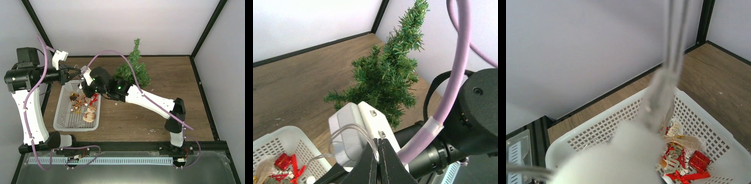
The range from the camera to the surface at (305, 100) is 22.2 inches.
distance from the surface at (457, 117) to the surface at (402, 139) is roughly 2.7 inches
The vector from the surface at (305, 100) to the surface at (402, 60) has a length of 16.6 inches.
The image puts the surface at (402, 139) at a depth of 6.5 inches.
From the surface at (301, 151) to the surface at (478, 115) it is 17.5 inches.
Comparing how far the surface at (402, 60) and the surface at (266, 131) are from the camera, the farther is the surface at (266, 131).
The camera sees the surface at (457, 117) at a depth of 4.6 inches.
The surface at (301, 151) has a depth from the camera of 16.3 inches.
